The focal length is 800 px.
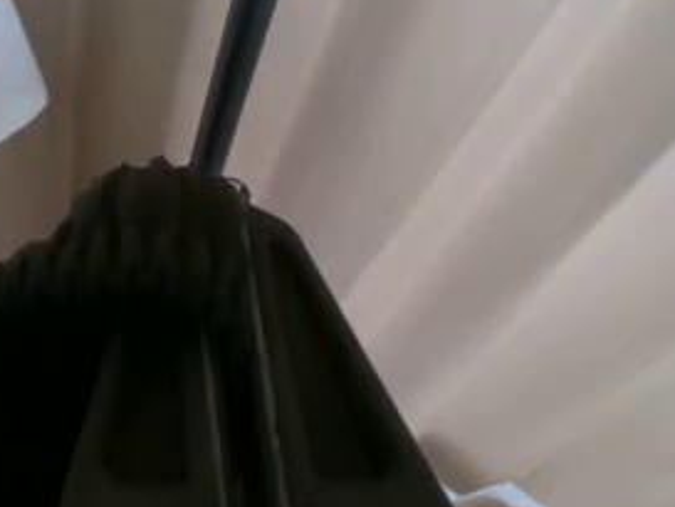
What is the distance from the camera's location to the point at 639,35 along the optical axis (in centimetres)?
61.5

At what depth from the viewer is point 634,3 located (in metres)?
0.590

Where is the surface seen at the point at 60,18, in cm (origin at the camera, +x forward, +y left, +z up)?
(64.3, 22.8, 19.7)

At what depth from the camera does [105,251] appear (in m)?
0.096

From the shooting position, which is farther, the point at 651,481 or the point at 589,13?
the point at 651,481

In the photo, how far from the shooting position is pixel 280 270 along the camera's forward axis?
4.29 inches

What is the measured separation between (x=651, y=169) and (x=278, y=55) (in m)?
0.306

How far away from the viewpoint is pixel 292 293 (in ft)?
0.354

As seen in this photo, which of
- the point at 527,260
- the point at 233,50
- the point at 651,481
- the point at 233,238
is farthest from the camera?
the point at 651,481

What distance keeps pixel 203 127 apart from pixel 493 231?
0.467m

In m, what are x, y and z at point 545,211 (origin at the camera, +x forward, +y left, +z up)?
(0.775, -0.178, 0.037)

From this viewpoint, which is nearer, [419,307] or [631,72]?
[631,72]

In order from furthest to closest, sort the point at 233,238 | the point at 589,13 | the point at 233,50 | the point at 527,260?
the point at 527,260 > the point at 589,13 > the point at 233,50 > the point at 233,238

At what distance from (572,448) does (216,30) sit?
878 mm

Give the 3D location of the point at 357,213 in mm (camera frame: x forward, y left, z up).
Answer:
(792, -16, 38)

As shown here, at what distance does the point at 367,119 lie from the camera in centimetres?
70.8

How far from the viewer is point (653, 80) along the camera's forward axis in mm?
640

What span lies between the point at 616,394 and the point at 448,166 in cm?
48.0

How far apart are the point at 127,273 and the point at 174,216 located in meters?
0.011

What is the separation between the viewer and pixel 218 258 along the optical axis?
0.096m

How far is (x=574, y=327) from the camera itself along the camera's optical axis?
36.15 inches

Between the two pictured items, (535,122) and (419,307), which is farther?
(419,307)

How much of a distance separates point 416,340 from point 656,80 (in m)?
0.436
